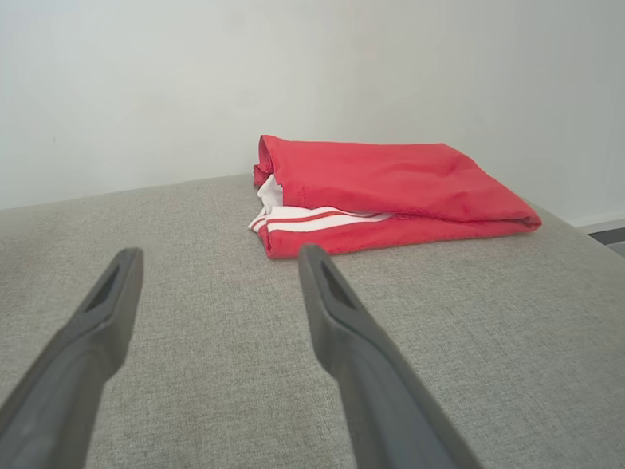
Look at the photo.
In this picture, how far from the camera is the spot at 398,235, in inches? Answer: 12.0 inches.
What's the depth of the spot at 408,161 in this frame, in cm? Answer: Somewhere near 39.5 centimeters.
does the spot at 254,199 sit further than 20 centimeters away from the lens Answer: yes
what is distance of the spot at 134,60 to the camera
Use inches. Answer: It's roughly 19.2 inches from the lens.
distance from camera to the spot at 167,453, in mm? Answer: Maybe 162 millimeters.
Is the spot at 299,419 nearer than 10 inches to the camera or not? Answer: yes
